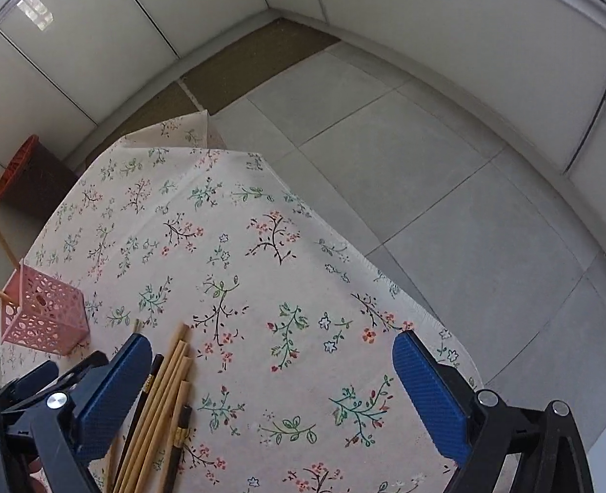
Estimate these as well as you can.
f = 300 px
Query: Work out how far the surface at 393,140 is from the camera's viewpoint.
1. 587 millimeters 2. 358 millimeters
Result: 1
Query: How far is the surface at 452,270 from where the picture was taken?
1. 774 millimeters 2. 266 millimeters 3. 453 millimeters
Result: 3
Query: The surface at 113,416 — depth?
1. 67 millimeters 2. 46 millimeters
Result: 1
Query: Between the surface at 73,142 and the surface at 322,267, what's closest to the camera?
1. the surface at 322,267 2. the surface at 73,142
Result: 1
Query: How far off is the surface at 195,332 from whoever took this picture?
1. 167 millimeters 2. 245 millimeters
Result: 2
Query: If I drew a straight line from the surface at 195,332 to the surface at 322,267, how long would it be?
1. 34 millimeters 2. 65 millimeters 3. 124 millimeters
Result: 3
